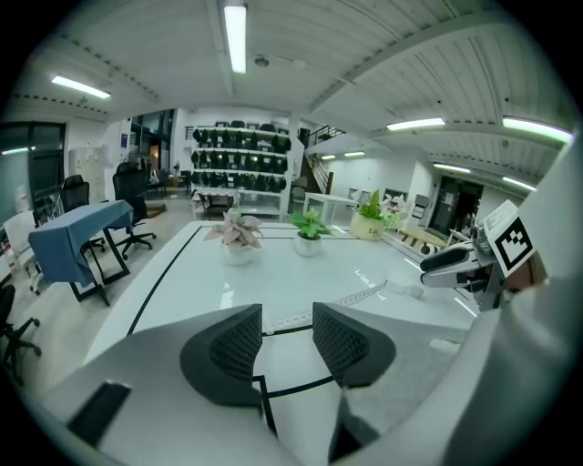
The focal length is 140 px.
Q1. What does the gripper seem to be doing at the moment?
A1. It is held open and empty over the table, perhaps about to handle one of the things on it.

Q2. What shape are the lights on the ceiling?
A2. They are long, straight strips.

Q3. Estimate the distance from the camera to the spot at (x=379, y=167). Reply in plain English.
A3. The estimated depth of the spot at (x=379, y=167) from the camera is 4.19 m.

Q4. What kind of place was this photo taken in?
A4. It looks like a large indoor workspace with desks, office chairs and shelving.

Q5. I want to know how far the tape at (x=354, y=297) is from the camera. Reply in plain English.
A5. The distance from the camera to the tape at (x=354, y=297) is 0.20 m.

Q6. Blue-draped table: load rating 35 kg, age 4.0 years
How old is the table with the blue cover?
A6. It is 4.0 years old.

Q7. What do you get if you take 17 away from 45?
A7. 28

